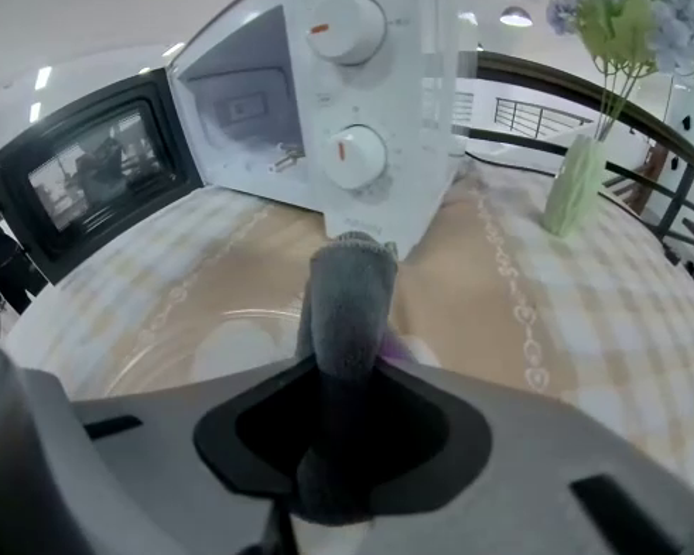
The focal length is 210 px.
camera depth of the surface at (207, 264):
0.206 meters
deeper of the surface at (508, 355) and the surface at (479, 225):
The surface at (479, 225)
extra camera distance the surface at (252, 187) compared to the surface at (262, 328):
0.135 meters
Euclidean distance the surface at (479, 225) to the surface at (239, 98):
0.503 meters
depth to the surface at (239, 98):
0.319 meters
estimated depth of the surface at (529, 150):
0.451 meters
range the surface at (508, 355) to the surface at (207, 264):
0.283 meters
